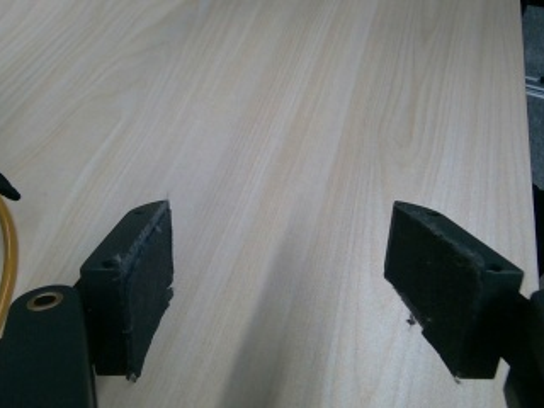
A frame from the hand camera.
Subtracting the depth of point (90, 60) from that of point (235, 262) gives -0.06m.
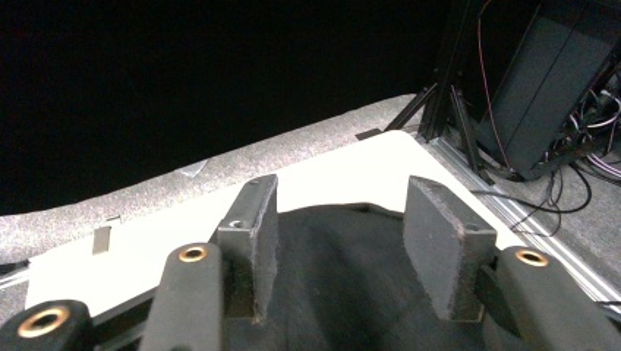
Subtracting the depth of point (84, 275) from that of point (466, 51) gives 0.85m.
